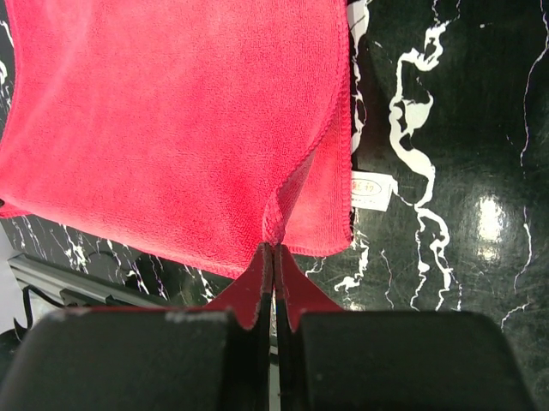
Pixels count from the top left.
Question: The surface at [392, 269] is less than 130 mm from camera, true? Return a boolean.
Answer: false

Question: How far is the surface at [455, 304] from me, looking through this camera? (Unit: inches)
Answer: Somewhere near 8.5 in.

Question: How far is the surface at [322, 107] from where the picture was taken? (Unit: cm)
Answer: The surface at [322, 107] sits about 19.1 cm away.

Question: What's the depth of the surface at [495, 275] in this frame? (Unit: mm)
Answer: Roughly 196 mm.

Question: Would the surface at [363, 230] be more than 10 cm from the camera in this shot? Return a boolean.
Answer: true

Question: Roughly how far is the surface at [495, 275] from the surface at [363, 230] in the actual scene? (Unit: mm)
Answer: roughly 81 mm

